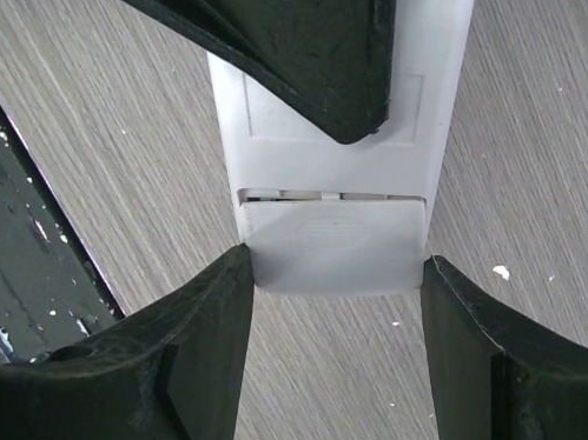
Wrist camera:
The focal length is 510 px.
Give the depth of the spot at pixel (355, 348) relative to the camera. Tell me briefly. The spot at pixel (355, 348) has a depth from the camera of 0.277 m.
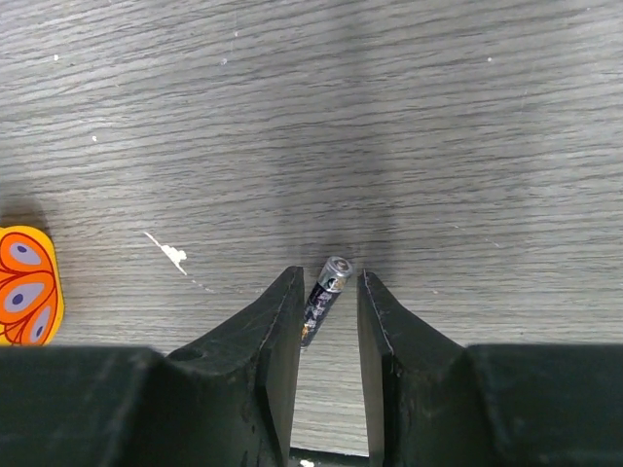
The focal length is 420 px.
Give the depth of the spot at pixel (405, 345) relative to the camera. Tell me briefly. The spot at pixel (405, 345) has a depth from the camera of 0.081 m.
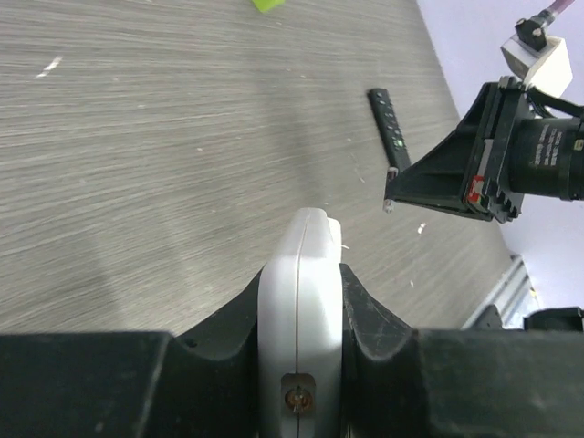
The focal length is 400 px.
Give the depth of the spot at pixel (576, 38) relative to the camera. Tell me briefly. The spot at pixel (576, 38) has a depth from the camera of 0.609 m.
